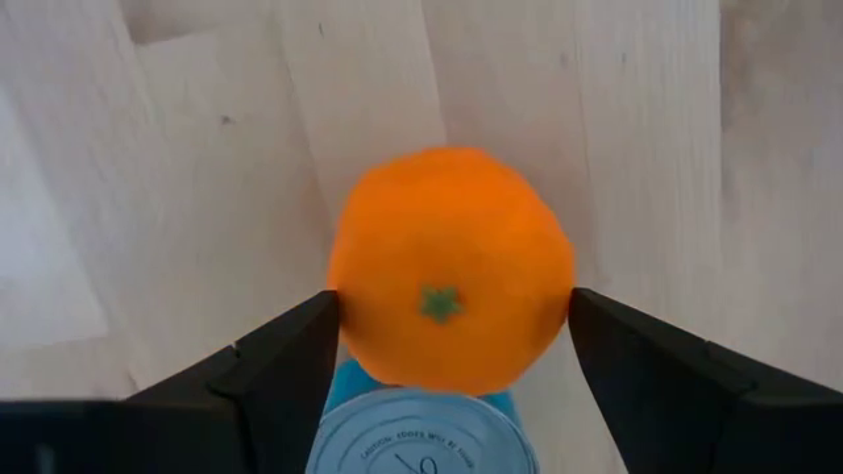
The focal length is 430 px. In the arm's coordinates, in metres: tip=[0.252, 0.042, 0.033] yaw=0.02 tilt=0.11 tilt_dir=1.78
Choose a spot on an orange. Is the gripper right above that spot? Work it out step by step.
Orange: at (448, 271)
Going straight down, the gripper lands at: (460, 305)
Error right in the picture ≈ -0.004 m
Error up in the picture ≈ 0.011 m
Picture right, in the arm's axes = (cos(yaw), sin(yaw)) = (cos(0.02), sin(0.02)) = (1.000, 0.020)
Picture up, in the arm's axes = (-sin(yaw), cos(yaw)) = (-0.020, 1.000)
Move = error right * picture right + error up * picture up = -0.004 * (1.000, 0.020) + 0.011 * (-0.020, 1.000) = (-0.004, 0.011) m
New position = tip + move = (0.252, 0.042) + (-0.004, 0.011) = (0.248, 0.053) m
Distance to move = sqrt((-0.004)^2 + 0.011^2) = 0.012 m
Lined up (within 0.02 m)? 0.012 < 0.02, so yes
